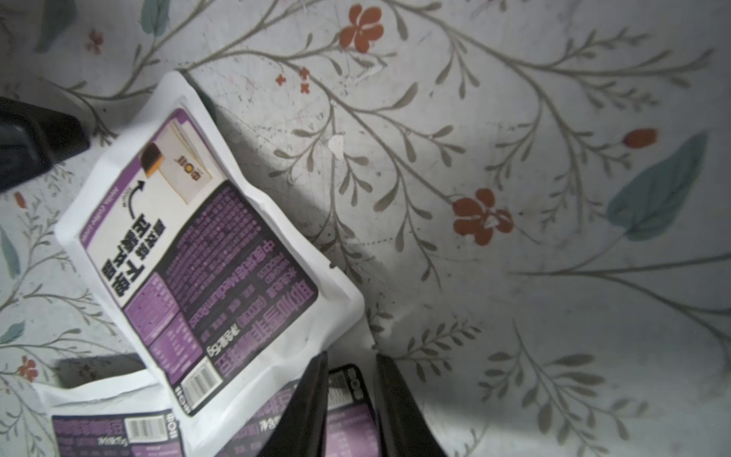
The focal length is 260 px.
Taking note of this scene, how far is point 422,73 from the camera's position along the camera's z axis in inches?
3.52

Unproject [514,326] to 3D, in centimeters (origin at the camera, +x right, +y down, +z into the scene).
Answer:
(5.7, 3.4, 9.1)

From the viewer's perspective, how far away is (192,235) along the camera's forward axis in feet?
0.319

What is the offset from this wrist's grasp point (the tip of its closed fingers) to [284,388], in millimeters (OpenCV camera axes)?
(-28, 9, 5)

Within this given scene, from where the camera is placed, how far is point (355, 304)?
0.092m

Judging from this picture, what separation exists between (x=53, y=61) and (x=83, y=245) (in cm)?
8.5

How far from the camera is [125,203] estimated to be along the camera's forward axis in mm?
106

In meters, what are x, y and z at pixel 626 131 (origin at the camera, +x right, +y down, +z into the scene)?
(0.084, -0.027, 0.079)

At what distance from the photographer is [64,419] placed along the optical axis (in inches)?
5.14

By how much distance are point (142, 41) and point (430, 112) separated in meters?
0.127

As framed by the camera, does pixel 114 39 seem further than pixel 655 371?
Yes

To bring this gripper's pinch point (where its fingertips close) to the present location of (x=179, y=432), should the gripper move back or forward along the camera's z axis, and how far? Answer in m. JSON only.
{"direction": "forward", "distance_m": 0.022}

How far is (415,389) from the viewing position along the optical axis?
77 mm

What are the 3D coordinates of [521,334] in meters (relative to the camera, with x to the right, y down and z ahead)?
(0.059, 0.037, 0.091)

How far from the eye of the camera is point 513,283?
9.0cm

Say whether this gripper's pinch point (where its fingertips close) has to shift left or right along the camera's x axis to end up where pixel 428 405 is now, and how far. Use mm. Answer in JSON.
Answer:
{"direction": "right", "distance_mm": 20}

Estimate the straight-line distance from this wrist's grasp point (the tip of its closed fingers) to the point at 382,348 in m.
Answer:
0.013

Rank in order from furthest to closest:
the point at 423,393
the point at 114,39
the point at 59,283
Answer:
1. the point at 59,283
2. the point at 114,39
3. the point at 423,393

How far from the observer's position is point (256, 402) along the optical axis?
100 mm

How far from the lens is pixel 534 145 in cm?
8.5

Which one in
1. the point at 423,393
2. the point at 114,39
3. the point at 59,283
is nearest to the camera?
the point at 423,393

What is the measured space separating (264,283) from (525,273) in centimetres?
9.2

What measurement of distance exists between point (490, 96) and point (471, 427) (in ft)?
0.370

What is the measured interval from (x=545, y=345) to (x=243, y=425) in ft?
0.392

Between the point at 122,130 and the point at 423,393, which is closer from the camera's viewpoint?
the point at 423,393

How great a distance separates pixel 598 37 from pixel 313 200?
10.4 cm

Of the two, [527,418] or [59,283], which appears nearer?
[527,418]
